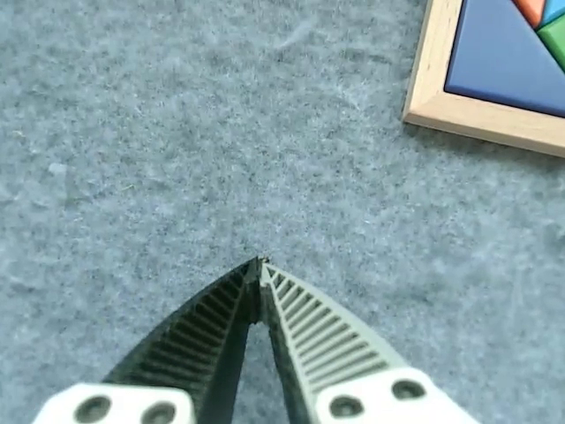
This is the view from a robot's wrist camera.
Question: How far off is pixel <216, 88> from pixel <165, 334> (cm)? Leave out the unit.
Answer: 8.5

Question: pixel <288, 294> vs pixel <216, 88>, which is further away
Answer: pixel <216, 88>

Question: how far apart pixel <537, 308> and pixel <288, 294>
Give it in cm. Leave out the unit.
Answer: 8.3

Question: From where the camera is, is pixel <537, 308> the more distant one compared to pixel <165, 334>? Answer yes or no.
Answer: Yes

Question: How much distance separates the camera from pixel <98, 276> (cm)? Leave out the unit.
Answer: 13.5

Question: Tell me how far into the scene pixel <291, 116> sits, measured from the camera. Give it in cm. Leave out the unit.
Answer: 13.8

Question: How far does the camera sit from pixel <522, 23> (cm)? Leave out the unit.
Answer: 12.9

